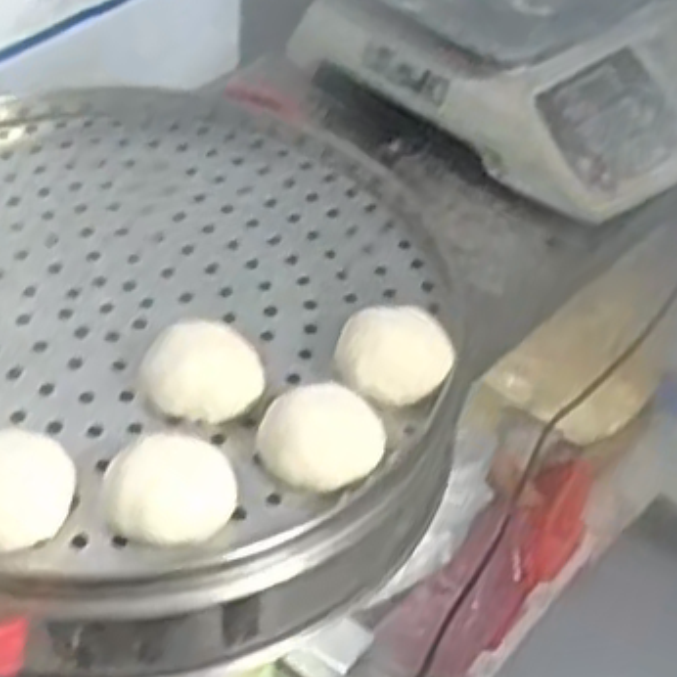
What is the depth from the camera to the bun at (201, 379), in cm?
74.5
